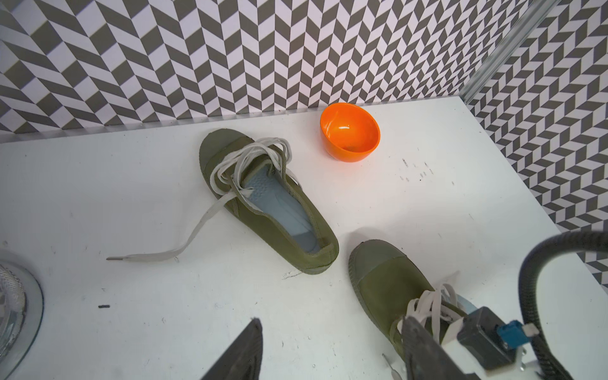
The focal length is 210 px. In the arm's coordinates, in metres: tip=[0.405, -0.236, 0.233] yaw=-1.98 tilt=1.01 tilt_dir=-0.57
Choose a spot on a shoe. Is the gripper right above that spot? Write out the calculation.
Shoe: at (395, 292)
Spot straight below the gripper: (274, 323)
Offset right in the image ≈ 0.150 m
Offset up in the image ≈ 0.033 m
Image right, in the arm's axes = (cos(yaw), sin(yaw)) = (cos(-1.98), sin(-1.98)) = (-0.398, -0.917)
Image up, in the arm's axes = (-sin(yaw), cos(yaw)) = (0.917, -0.398)
Move = offset right × image right + offset up × image up = 0.150 × (-0.398, -0.917) + 0.033 × (0.917, -0.398) = (-0.029, -0.151) m
Goal = tip + move = (0.405, -0.236) + (-0.029, -0.151) = (0.376, -0.387) m
Length of the move = √((-0.029)² + (-0.151)²) = 0.154 m
Lined up (within 0.02 m)? 0.154 ≥ 0.02, so no
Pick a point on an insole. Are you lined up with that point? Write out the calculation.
Insole: at (271, 198)
Spot straight below the gripper: (274, 323)
Offset right in the image ≈ -0.022 m
Offset up in the image ≈ 0.138 m
Image right, in the arm's axes = (cos(yaw), sin(yaw)) = (cos(-1.98), sin(-1.98)) = (-0.398, -0.917)
Image up, in the arm's axes = (-sin(yaw), cos(yaw)) = (0.917, -0.398)
Move = offset right × image right + offset up × image up = -0.022 × (-0.398, -0.917) + 0.138 × (0.917, -0.398) = (0.135, -0.035) m
Goal = tip + move = (0.405, -0.236) + (0.135, -0.035) = (0.540, -0.271) m
Length of the move = √(0.135² + (-0.035)²) = 0.139 m
Lined up (within 0.02 m)? 0.139 ≥ 0.02, so no
